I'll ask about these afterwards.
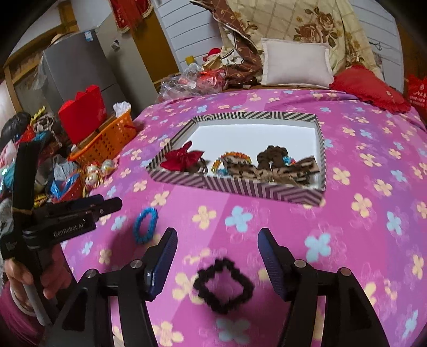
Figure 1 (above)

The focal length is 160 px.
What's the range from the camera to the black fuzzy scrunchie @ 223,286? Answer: 170 millimetres
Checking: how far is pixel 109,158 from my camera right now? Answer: 531 millimetres
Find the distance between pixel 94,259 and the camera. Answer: 244 millimetres
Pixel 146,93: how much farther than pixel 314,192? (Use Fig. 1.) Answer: 1185 millimetres
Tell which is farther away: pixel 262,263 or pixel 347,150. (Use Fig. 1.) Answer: pixel 347,150
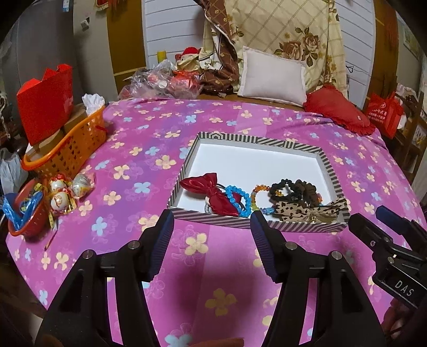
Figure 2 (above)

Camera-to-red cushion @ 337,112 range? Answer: 582 millimetres
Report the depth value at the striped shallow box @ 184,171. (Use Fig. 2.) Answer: 319 millimetres
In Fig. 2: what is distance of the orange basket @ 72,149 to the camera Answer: 327 millimetres
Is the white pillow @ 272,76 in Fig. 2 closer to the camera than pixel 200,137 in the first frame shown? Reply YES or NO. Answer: NO
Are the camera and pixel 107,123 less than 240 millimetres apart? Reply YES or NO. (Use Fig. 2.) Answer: NO
